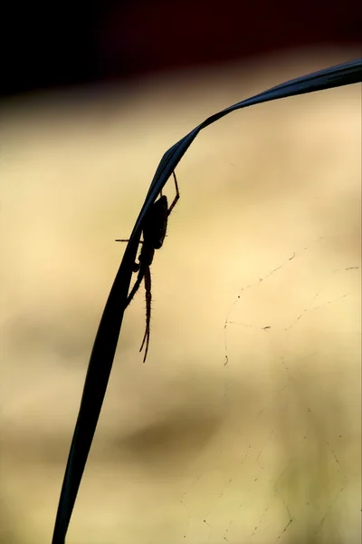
Question: Please tell me how long the spider is. In centimeters, please.
Answer: It's 2.8 centimeters long.

Question: What's the depth to the spider (centimeters)?
Answer: I'd say 10.8 centimeters.

